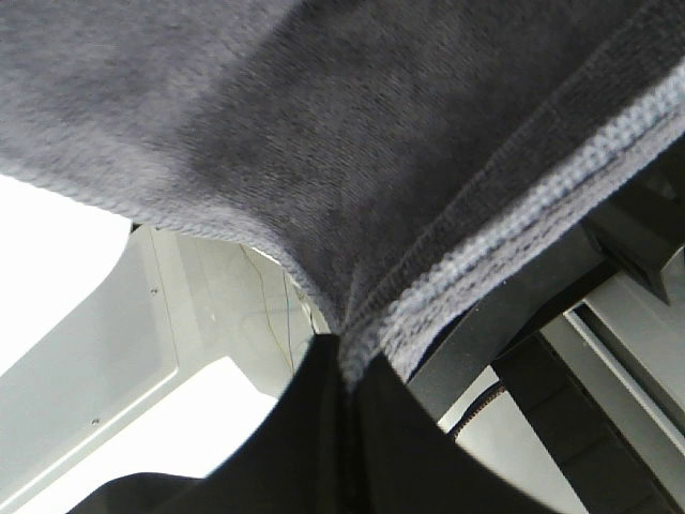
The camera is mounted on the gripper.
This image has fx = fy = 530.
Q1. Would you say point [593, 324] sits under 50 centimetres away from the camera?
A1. Yep

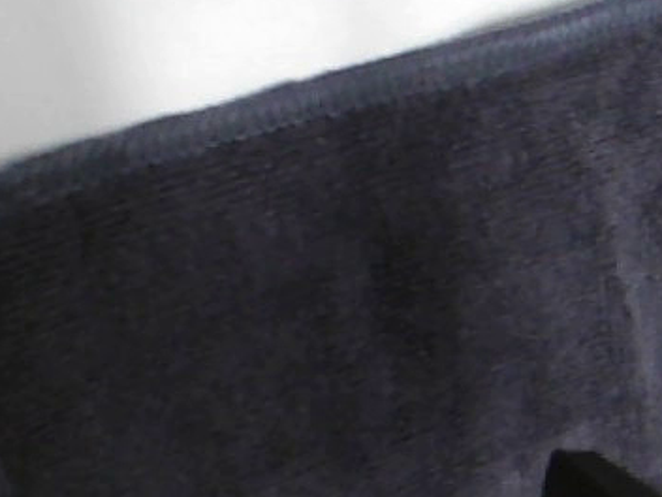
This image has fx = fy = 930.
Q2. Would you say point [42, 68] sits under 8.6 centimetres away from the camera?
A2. Nope

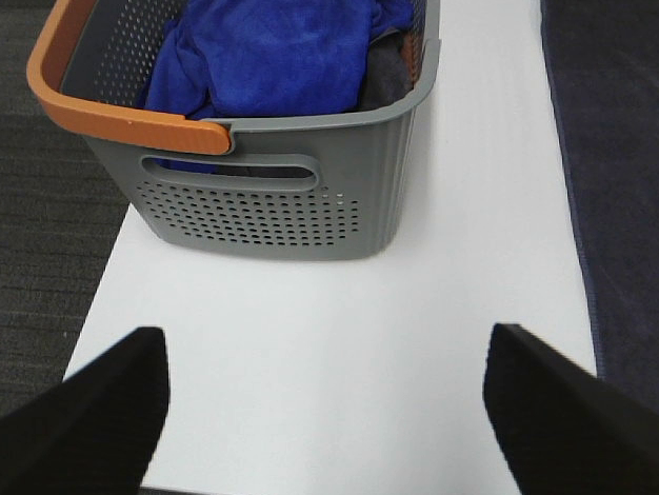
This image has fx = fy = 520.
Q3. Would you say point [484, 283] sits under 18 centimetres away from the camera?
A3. Nope

